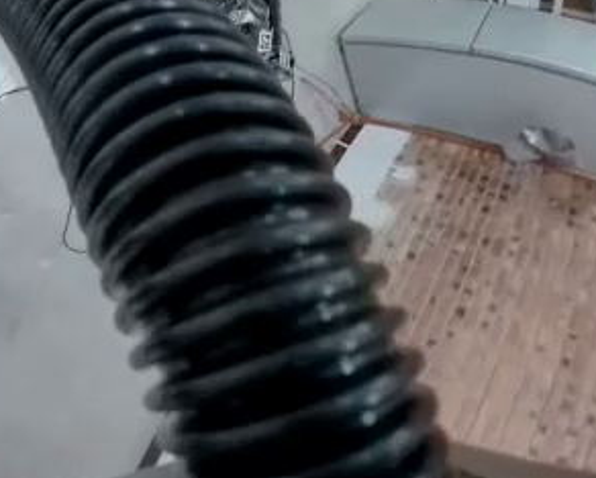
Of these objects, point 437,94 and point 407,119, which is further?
point 407,119

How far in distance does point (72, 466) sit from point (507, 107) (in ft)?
7.74

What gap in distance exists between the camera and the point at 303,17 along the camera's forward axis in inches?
48.11

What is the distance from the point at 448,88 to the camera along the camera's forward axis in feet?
4.37

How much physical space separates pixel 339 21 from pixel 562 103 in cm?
111.7

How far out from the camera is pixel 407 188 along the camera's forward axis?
1504 mm

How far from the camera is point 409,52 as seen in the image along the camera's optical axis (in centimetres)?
130.2

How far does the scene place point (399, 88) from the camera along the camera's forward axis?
4.916 feet

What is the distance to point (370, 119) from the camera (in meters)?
1.40

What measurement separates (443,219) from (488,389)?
0.78m

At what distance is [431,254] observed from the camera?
50.65 inches

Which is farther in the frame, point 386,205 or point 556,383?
point 386,205

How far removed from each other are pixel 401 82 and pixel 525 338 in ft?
4.39

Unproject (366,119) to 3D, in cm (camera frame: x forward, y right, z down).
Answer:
(140.5, 31.1, -56.9)

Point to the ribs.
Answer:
(209, 225)

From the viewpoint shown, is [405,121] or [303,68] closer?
[303,68]

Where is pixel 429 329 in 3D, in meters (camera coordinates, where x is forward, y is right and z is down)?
(1.128, 0.526, 0.361)

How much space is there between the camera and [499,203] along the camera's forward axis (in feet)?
4.22
